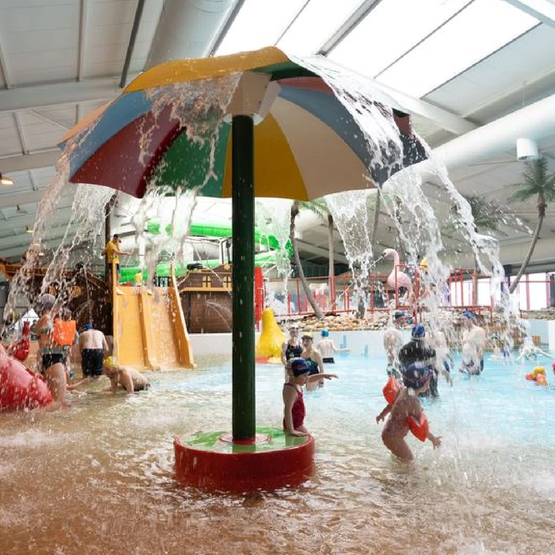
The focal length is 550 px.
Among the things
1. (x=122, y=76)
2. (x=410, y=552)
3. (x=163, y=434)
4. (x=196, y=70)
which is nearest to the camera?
(x=410, y=552)

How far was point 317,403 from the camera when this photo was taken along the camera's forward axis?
22.4 ft

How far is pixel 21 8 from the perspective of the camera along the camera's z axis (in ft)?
22.6

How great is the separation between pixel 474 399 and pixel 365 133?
475 cm

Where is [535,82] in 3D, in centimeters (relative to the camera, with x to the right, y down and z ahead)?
(621, -470, 1335)

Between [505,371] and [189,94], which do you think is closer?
[189,94]

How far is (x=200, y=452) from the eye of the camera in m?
3.53

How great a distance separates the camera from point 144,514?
2910 millimetres

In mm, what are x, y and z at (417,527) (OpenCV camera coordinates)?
(680, 1208, 2688)

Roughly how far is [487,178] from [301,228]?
1099cm

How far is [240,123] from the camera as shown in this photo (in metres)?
4.01

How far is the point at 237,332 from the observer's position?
3.93m

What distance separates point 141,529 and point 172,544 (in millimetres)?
260

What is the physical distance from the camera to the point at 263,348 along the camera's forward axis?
12.4 meters

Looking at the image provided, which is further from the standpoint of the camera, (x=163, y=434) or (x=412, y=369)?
(x=163, y=434)

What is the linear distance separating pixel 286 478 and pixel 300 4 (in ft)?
30.5

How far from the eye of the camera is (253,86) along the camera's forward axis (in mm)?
3738

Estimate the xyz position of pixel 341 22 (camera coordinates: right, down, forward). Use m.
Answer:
(1.29, -5.19, 11.29)

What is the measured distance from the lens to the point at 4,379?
6250 millimetres

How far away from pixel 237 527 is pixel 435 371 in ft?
19.3

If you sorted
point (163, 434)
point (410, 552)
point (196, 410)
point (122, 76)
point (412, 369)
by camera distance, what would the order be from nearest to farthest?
point (410, 552) → point (412, 369) → point (163, 434) → point (196, 410) → point (122, 76)

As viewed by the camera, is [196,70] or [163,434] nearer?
[196,70]

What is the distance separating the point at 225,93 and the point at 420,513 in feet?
8.42
